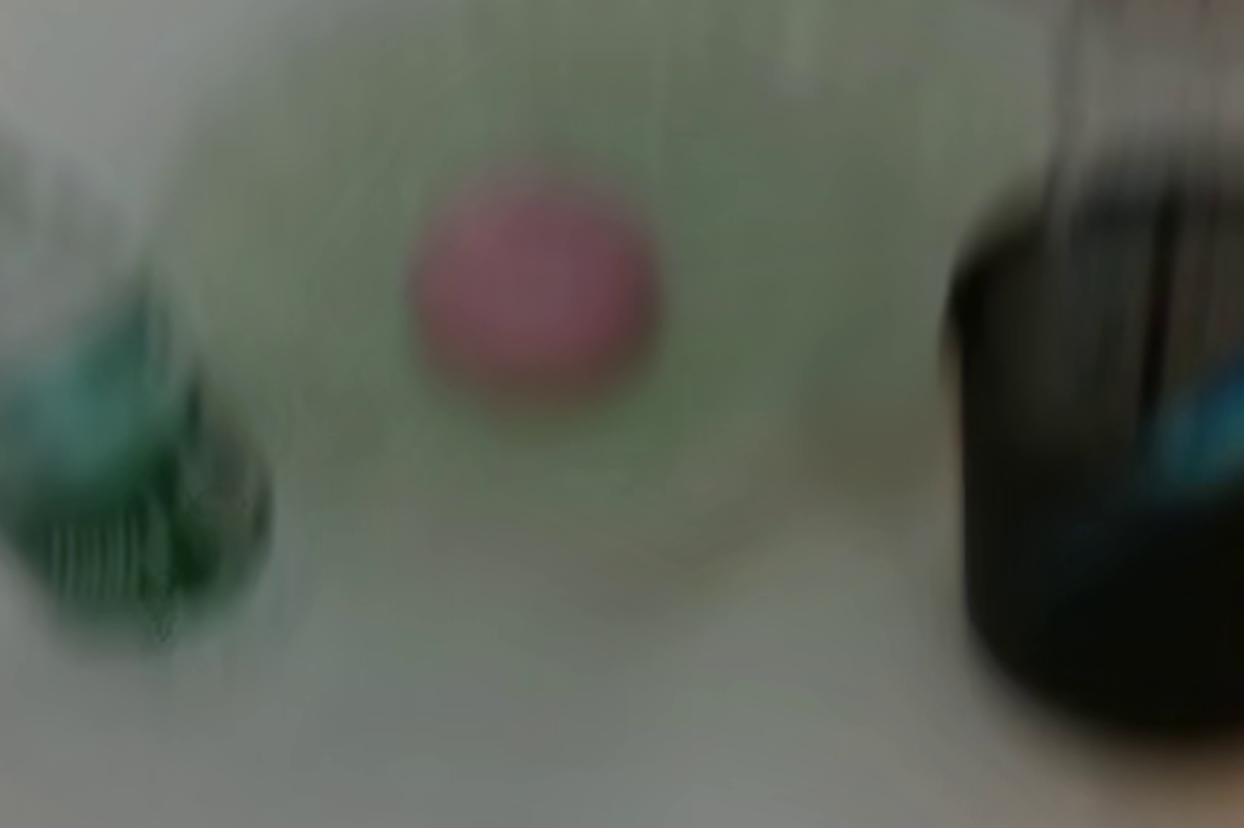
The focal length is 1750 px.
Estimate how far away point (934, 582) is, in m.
0.391
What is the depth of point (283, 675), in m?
0.408
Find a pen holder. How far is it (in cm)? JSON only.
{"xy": [1164, 521], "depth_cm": 31.0}
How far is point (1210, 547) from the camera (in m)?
0.311
